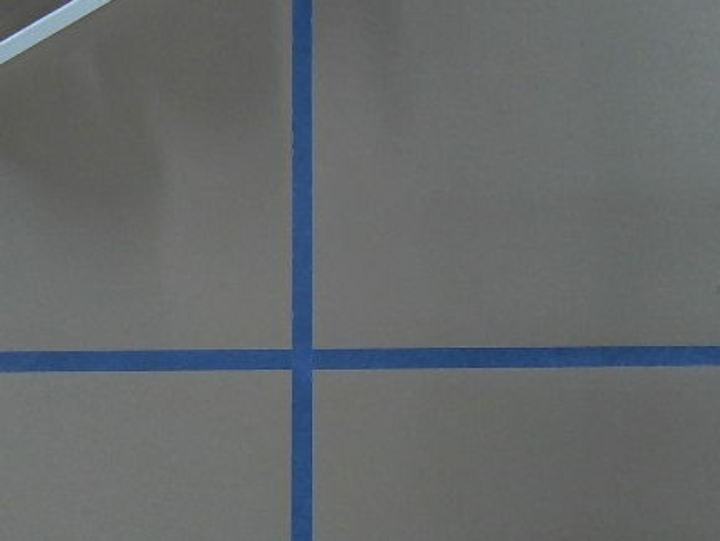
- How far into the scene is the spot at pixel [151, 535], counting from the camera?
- 35.8 cm
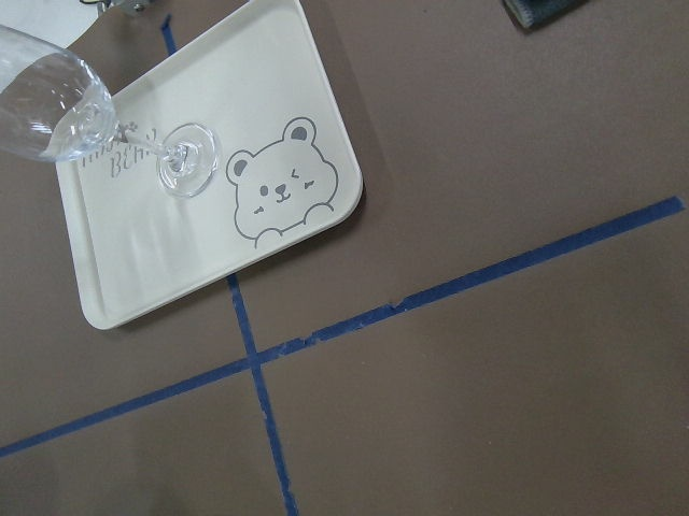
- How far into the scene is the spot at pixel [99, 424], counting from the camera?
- 47.6 cm
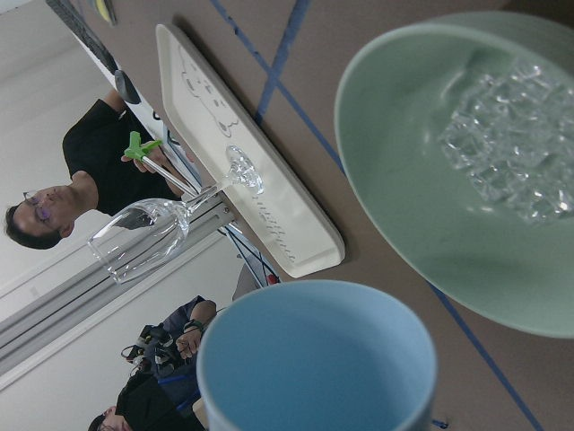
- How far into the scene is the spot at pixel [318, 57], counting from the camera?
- 27.7 cm
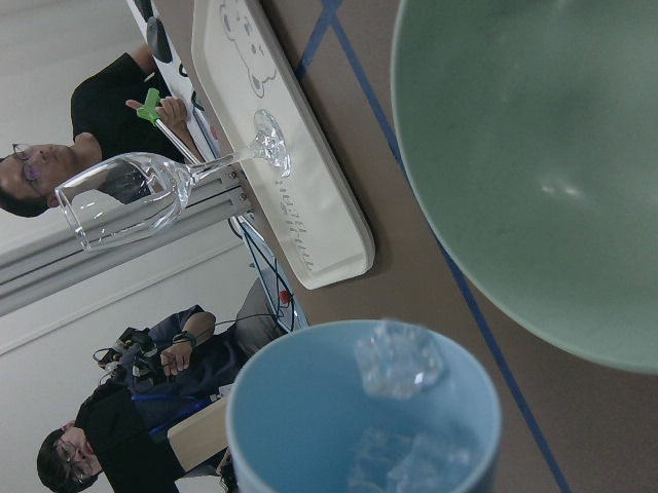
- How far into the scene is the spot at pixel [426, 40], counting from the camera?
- 16.4 cm
